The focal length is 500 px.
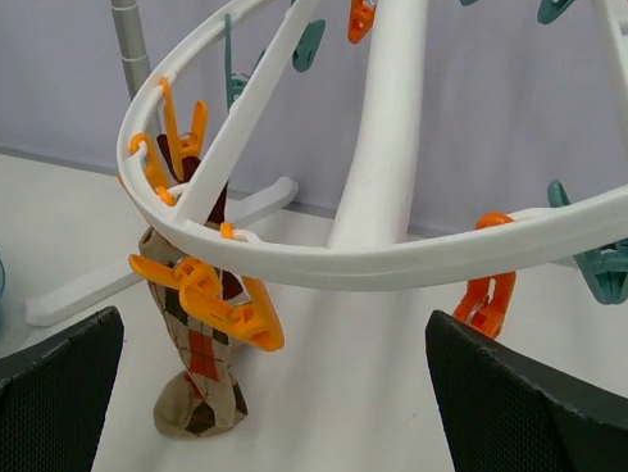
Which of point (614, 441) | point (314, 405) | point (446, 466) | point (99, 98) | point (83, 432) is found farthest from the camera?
point (99, 98)

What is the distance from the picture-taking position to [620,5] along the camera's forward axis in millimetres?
198

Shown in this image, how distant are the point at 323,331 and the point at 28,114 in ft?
1.861

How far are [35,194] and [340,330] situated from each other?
487 mm

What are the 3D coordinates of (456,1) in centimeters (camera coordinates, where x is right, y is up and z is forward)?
(13.3, 21.9, 49.1)

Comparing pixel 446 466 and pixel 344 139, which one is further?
pixel 344 139

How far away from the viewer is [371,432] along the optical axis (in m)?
0.456

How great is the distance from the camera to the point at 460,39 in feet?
1.675

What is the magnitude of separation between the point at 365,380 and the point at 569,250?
15.22 inches

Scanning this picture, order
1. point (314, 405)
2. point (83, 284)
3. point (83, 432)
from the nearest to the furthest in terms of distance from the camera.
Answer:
point (83, 432) → point (314, 405) → point (83, 284)

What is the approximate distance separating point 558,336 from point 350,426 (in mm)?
247

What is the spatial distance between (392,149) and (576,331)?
1.548 feet

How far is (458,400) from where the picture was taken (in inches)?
4.92

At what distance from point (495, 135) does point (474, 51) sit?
0.316ft

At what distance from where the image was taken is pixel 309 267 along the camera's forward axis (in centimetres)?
15.7

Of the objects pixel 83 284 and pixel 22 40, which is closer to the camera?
pixel 83 284

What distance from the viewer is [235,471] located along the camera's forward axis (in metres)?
0.426

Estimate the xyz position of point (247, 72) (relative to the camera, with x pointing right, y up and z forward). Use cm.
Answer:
(-7.9, 19.3, 60.2)

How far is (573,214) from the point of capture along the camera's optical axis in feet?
0.433

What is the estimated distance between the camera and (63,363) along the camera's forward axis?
0.106 metres

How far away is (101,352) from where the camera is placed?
0.423 feet

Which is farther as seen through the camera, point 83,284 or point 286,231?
point 286,231

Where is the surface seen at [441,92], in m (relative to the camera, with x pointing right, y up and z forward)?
(0.135, 0.151, 0.551)
